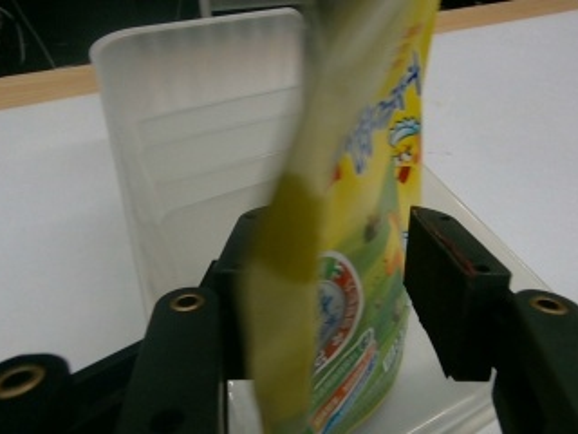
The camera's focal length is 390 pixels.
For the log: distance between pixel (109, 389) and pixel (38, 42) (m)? 1.83
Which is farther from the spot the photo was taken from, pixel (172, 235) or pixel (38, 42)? pixel (38, 42)
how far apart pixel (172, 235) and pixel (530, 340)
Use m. 0.20
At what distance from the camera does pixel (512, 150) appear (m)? 0.29
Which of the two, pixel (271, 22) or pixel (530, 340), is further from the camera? pixel (271, 22)
